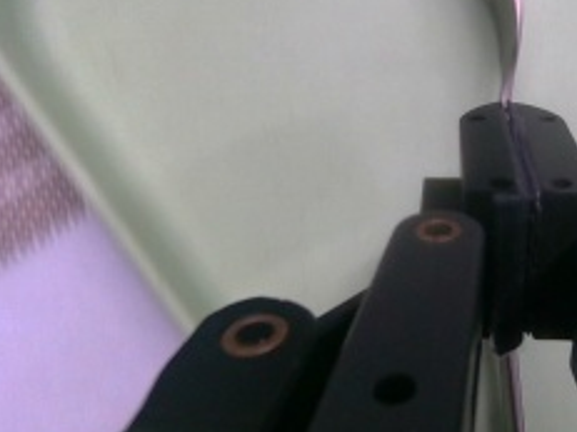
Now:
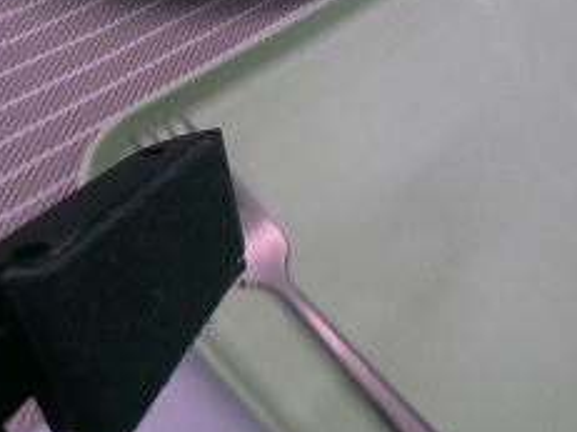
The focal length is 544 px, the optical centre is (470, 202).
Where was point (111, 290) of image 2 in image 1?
on the gripper
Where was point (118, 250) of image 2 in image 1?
on the gripper
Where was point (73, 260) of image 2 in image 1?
on the gripper
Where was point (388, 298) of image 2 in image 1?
hidden
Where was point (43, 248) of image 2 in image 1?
on the gripper
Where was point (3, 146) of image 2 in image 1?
out of view
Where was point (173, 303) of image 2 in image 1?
on the gripper
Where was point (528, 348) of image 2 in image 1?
out of view
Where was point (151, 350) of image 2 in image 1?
on the gripper
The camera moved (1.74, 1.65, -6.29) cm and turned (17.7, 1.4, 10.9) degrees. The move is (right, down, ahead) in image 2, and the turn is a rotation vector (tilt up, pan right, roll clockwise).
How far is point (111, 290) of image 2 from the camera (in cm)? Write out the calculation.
Match in image 1: it moves with the camera, so can't triangulate
Depth: about 6.2 cm
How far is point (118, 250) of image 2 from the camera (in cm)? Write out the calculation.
Match in image 1: it moves with the camera, so can't triangulate
Depth: about 6.3 cm
